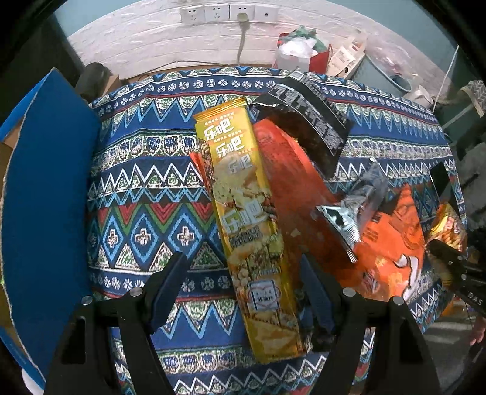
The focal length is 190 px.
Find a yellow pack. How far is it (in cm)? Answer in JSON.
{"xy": [240, 192], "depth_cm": 11.8}
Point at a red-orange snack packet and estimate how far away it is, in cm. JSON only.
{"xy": [390, 250], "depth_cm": 11.1}
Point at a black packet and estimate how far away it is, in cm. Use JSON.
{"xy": [296, 104], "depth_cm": 14.6}
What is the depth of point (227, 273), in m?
0.149
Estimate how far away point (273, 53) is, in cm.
56.7
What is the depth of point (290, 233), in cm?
14.0
